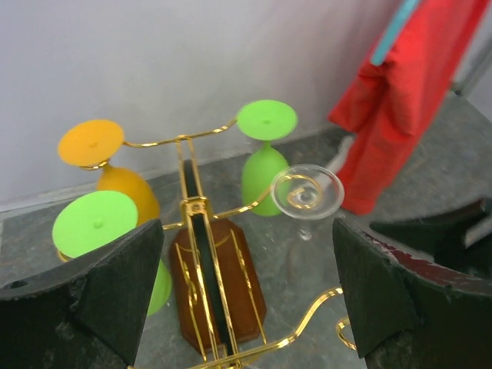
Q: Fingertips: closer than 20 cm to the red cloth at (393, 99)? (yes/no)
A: No
